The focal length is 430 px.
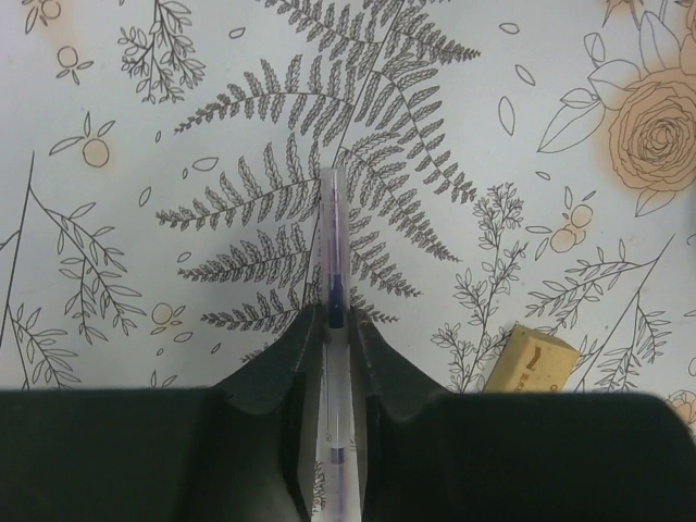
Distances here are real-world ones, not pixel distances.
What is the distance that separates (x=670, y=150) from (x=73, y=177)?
0.200 m

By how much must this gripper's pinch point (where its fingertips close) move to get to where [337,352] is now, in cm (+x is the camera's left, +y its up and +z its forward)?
(-0.1, -1.4, 0.6)

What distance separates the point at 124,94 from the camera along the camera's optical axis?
12.8 centimetres

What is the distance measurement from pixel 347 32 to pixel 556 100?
7.2 cm

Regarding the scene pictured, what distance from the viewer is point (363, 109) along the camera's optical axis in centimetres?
13.5

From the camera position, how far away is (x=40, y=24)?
4.76 inches

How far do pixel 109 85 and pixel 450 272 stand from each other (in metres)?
0.125

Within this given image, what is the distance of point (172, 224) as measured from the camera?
0.457 feet

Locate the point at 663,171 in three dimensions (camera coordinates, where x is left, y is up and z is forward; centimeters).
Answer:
(-11.5, 3.3, 14.9)

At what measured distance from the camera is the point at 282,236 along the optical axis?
144 mm

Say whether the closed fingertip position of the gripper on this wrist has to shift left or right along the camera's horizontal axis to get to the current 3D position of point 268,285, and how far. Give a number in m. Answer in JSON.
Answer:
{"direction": "left", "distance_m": 0.023}

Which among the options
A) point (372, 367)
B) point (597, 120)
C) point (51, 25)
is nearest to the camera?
point (372, 367)

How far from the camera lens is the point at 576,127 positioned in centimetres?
14.2

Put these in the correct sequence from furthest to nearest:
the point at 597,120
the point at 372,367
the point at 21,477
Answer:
the point at 597,120, the point at 372,367, the point at 21,477

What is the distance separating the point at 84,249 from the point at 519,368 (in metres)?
0.154

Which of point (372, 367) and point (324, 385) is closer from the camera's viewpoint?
point (372, 367)

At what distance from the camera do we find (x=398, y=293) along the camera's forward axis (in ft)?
0.501

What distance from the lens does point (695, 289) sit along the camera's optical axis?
163 mm

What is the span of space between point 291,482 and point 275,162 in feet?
0.325

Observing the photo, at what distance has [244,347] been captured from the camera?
153 mm

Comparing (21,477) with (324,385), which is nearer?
(21,477)

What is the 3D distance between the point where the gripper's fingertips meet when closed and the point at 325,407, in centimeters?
3.9

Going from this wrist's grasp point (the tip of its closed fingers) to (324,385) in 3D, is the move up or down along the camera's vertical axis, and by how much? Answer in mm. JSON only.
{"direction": "down", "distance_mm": 27}

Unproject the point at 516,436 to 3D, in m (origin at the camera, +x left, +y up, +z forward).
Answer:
(-0.013, -0.013, 0.031)

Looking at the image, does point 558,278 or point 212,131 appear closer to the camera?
point 212,131

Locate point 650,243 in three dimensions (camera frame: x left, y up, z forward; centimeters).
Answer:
(-11.5, 0.8, 15.6)

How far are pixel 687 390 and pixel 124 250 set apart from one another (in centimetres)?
22.7
